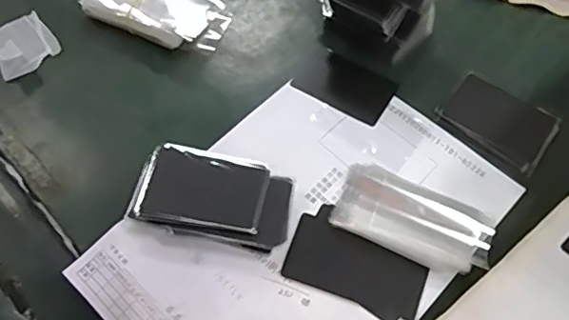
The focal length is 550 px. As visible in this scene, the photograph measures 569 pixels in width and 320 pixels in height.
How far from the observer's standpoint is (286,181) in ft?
1.42

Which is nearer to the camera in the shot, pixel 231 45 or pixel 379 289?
pixel 379 289

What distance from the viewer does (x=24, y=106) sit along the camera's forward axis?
469 mm

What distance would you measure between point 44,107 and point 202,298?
0.715 ft

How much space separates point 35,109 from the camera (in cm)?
46.7

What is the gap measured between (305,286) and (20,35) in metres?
0.35

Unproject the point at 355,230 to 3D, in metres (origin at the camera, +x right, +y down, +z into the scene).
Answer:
(0.054, 0.054, 0.418)

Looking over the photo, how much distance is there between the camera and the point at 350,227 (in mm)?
419

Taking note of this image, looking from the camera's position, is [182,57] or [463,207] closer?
[463,207]

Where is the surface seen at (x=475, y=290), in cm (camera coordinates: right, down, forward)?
(12.7, 8.7, 36.8)

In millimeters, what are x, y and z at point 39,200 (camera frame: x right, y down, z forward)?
(-196, 32, 440)

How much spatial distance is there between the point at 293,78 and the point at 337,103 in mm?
45

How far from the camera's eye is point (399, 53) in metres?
0.50

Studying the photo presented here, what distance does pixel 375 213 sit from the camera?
42.5cm

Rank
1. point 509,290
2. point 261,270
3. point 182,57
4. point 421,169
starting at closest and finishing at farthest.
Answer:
point 509,290 < point 261,270 < point 421,169 < point 182,57

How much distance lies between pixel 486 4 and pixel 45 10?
1.386ft

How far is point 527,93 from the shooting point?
0.49m

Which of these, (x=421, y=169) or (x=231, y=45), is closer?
(x=421, y=169)

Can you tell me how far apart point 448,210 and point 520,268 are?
0.246 ft

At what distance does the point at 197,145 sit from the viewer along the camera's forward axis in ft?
1.49

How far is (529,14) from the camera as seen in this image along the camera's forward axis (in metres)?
0.53

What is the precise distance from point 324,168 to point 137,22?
214 mm

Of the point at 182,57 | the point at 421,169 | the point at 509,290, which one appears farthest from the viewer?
the point at 182,57
